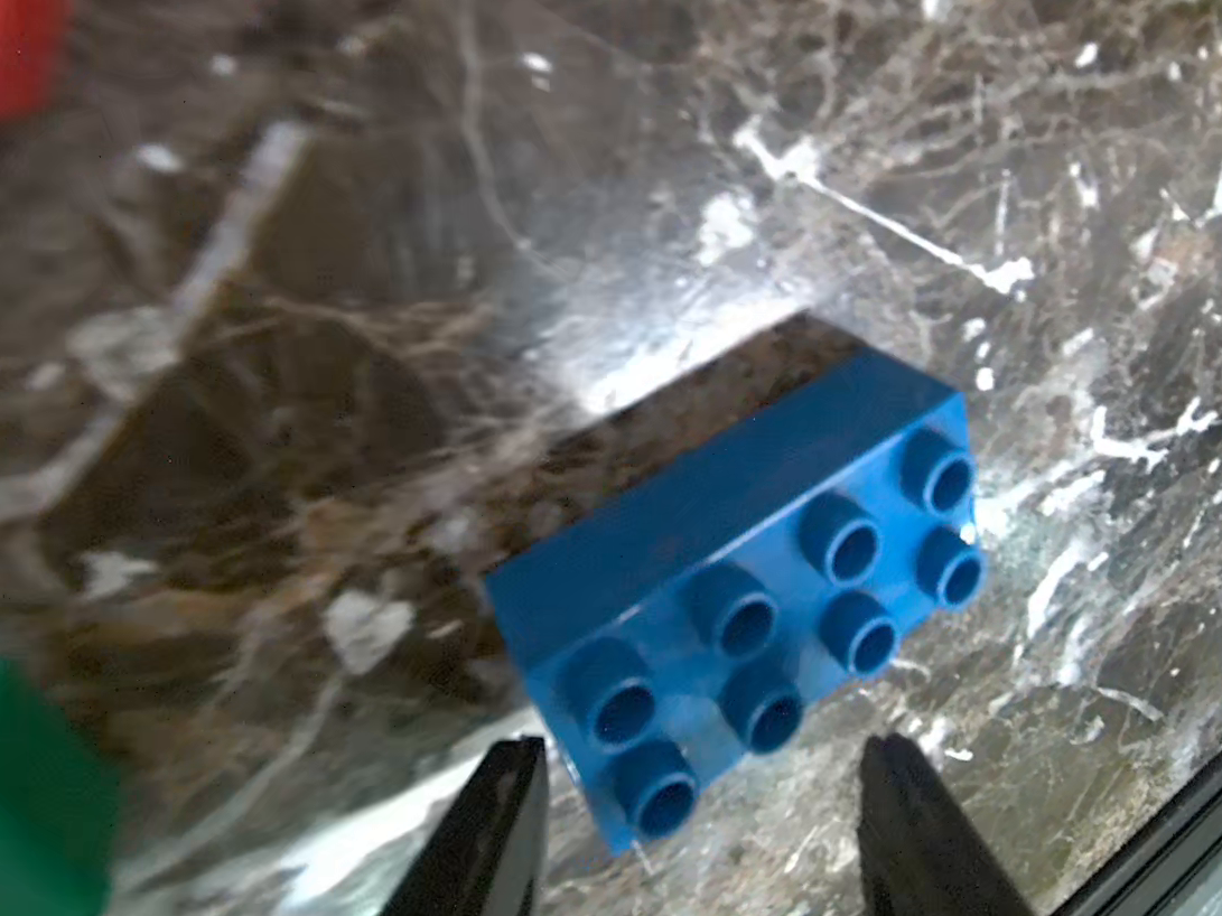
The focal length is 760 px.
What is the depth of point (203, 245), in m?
0.070
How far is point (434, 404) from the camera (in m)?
0.085
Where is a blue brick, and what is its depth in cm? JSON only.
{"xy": [744, 587], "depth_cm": 8.9}
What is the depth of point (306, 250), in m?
0.075
